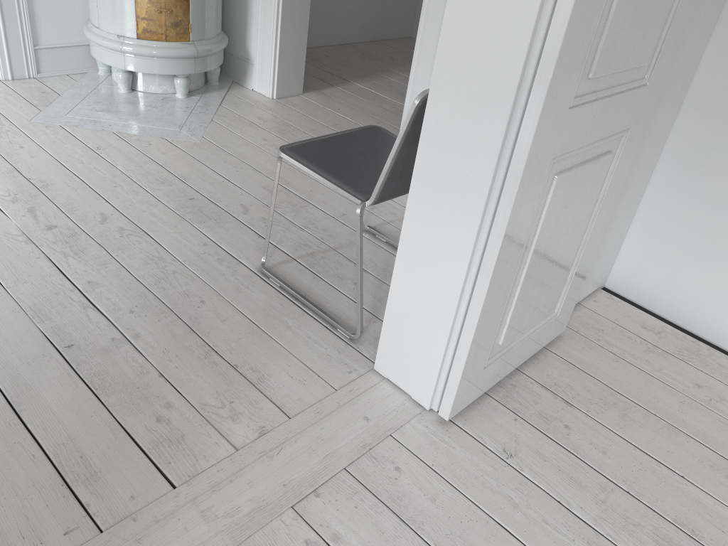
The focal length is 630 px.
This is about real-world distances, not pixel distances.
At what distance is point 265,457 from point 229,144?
194cm

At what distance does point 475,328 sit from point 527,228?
0.27 metres

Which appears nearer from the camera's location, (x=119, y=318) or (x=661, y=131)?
(x=119, y=318)

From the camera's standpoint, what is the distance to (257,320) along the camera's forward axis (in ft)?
6.55

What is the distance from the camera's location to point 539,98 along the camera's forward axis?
1.24m

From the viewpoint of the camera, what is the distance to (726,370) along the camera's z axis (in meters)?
2.13

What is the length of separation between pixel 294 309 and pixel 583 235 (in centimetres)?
93

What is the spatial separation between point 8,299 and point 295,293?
0.87 m

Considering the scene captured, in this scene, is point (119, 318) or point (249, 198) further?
point (249, 198)

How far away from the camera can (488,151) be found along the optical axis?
1.37 m

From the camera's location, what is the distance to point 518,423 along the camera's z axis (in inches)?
70.2

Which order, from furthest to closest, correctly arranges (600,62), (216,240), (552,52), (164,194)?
(164,194) → (216,240) → (600,62) → (552,52)

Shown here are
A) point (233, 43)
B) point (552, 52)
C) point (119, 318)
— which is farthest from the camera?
point (233, 43)

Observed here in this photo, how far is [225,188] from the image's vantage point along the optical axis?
272 cm

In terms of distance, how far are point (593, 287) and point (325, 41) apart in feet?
11.0

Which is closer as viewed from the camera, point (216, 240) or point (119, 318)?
point (119, 318)

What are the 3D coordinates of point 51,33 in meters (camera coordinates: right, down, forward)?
(-1.72, -1.30, 3.46)

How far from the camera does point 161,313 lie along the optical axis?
196 centimetres

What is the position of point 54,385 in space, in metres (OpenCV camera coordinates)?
(-0.81, 0.30, 1.66)

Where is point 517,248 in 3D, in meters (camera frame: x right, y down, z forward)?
(0.36, -0.05, 1.49)

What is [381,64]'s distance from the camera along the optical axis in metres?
4.73

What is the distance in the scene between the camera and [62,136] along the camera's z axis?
2.91m

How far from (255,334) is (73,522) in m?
0.74
